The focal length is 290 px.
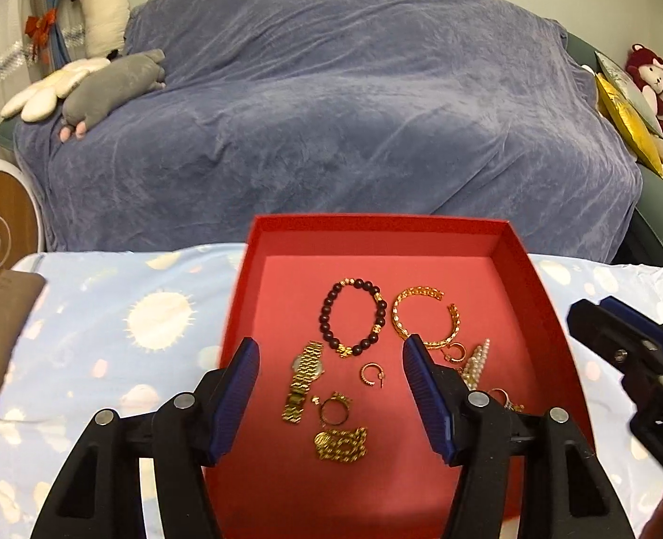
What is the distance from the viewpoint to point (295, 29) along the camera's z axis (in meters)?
0.73

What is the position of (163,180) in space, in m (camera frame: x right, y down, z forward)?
(-0.434, -0.230, 0.642)

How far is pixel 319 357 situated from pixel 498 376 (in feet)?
0.47

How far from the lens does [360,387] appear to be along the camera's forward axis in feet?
0.65

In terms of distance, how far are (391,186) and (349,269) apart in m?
0.44

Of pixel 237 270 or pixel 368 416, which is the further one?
pixel 237 270

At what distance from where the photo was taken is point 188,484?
0.145 feet

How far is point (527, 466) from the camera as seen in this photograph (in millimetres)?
56

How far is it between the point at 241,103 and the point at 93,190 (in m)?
0.52

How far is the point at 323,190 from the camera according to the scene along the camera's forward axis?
0.66 m

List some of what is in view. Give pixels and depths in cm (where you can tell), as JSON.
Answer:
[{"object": "red tray", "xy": [255, 246], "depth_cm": 24.1}, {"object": "gold cuff", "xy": [425, 316], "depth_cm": 23.4}, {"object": "small gold hoop earring", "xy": [371, 374]}, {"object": "gold chain", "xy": [341, 444]}, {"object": "dark bead bracelet", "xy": [355, 319]}, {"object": "ring", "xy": [334, 408]}]

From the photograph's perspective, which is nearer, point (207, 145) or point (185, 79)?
point (207, 145)

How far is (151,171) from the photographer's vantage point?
62.3cm

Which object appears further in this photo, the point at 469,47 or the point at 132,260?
the point at 469,47

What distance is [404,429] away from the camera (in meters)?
0.17

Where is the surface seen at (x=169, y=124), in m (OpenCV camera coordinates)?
(-0.407, -0.363, 0.587)

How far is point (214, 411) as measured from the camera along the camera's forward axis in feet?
0.23

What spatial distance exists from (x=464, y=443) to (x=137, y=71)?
47.37 inches
